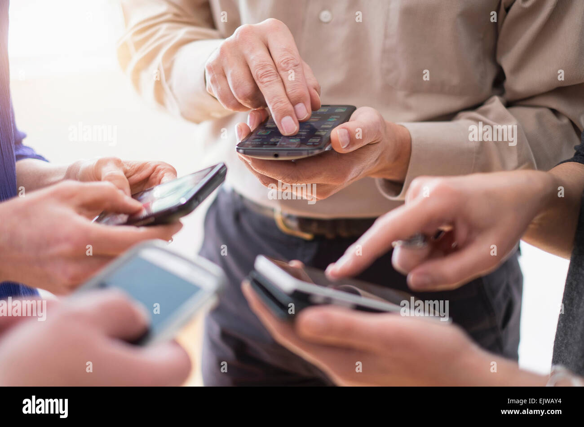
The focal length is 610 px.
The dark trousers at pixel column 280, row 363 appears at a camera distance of 0.72 m.
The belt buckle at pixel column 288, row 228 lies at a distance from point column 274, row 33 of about 0.23 m.
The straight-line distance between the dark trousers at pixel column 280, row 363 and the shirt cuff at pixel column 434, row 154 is 0.30 m.
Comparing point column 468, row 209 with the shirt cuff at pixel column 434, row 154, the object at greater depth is the shirt cuff at pixel column 434, row 154.
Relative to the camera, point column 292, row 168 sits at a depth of 0.57 m.
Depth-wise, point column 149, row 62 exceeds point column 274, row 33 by 0.18 m.
